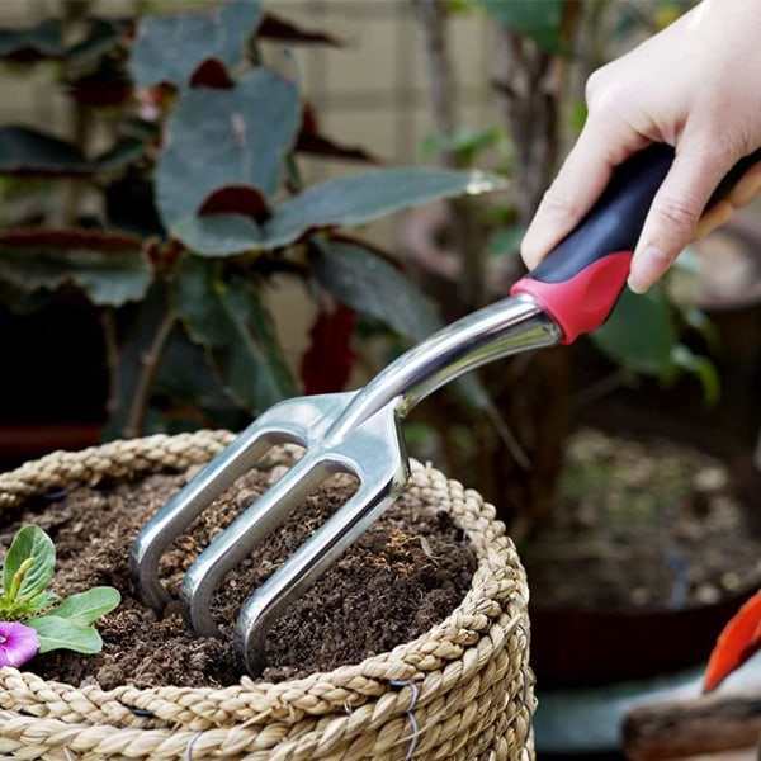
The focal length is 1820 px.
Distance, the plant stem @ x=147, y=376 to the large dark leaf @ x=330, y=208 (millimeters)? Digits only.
130
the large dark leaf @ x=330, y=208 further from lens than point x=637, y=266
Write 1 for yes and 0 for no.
1
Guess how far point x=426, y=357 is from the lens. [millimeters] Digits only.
675
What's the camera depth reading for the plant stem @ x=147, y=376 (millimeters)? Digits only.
937
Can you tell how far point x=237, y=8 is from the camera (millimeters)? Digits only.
988
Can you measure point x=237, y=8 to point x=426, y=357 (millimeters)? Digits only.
380
